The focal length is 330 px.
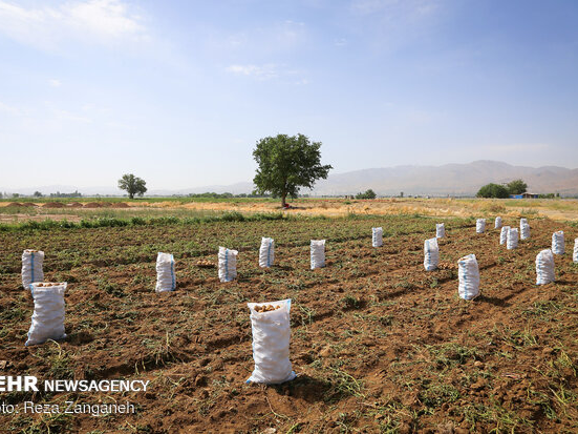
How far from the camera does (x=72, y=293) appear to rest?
22.6ft

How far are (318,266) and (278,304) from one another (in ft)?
18.4

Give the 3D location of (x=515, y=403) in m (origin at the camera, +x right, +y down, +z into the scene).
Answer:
(2.35, 1.93, 3.50)

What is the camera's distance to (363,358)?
428 cm

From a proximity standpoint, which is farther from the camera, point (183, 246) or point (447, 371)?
point (183, 246)

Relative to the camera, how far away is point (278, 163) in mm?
45354

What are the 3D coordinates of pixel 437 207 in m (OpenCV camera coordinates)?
(19.12, -1.20, 42.99)

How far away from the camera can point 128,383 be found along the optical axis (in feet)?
12.5

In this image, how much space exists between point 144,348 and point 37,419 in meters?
1.43

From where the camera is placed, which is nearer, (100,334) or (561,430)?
(561,430)

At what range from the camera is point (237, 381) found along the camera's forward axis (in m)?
3.83

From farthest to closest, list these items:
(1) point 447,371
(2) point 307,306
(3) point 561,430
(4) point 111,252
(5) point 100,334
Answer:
(4) point 111,252
(2) point 307,306
(5) point 100,334
(1) point 447,371
(3) point 561,430

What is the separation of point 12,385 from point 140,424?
5.86 ft

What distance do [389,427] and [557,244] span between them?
36.2ft

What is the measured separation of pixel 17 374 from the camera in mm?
3826

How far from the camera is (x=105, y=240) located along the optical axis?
1438 centimetres

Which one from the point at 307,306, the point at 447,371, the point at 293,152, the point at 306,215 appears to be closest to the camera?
the point at 447,371

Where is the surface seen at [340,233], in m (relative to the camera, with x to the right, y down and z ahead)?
(2.68, 0.89, 17.32)

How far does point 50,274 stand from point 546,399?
10.5 meters

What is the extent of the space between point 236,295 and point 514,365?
4.75m

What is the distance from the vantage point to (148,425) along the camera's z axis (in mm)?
3140

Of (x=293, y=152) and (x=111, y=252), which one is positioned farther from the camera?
(x=293, y=152)

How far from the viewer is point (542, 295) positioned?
669 centimetres
